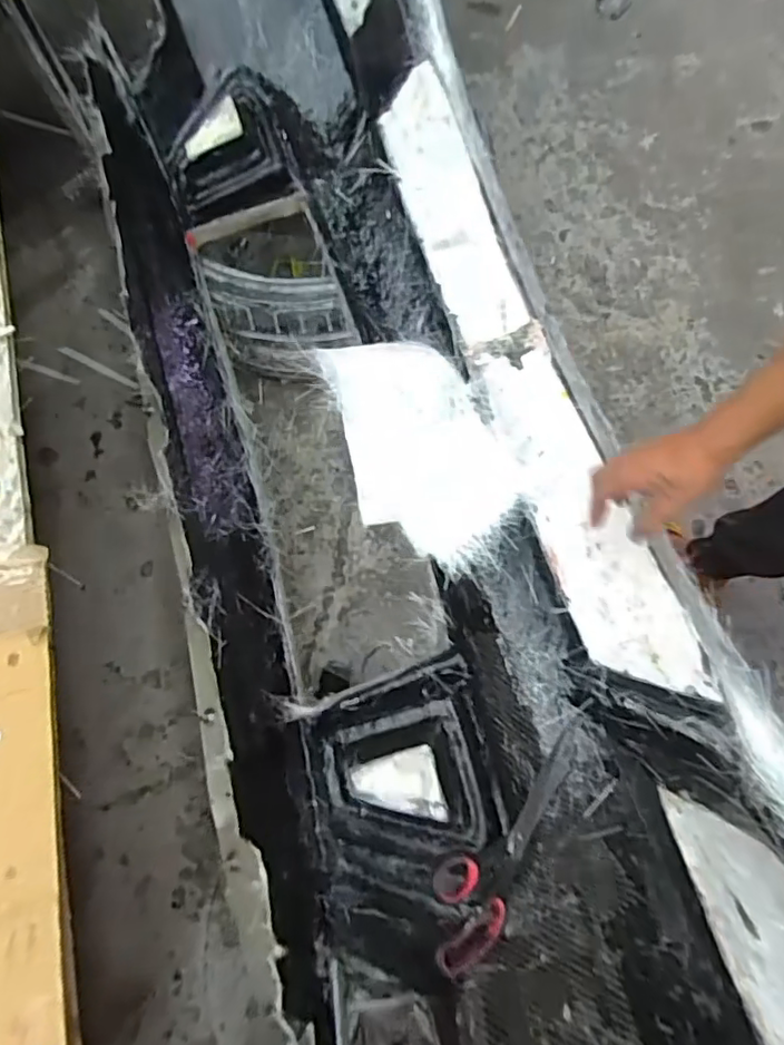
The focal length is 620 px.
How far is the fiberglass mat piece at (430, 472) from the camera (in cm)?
74.2
